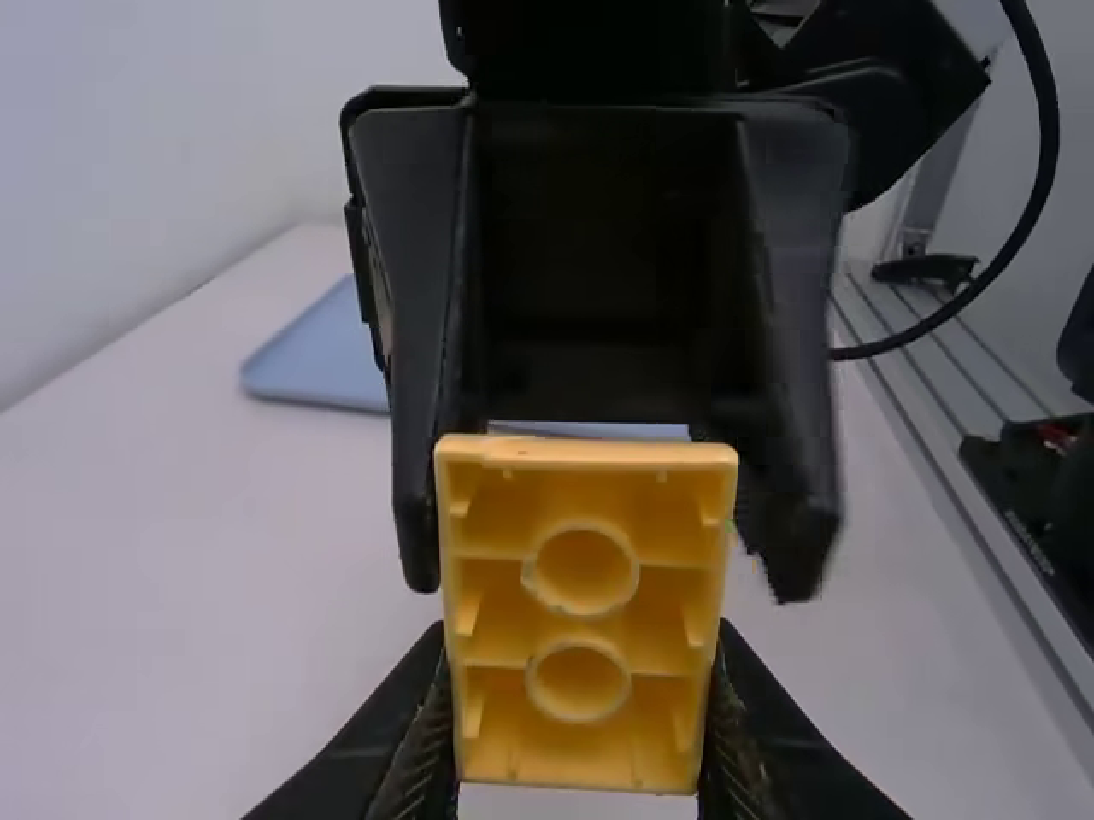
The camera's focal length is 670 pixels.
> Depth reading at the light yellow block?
3.1 inches
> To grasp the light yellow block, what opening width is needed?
1.3 inches
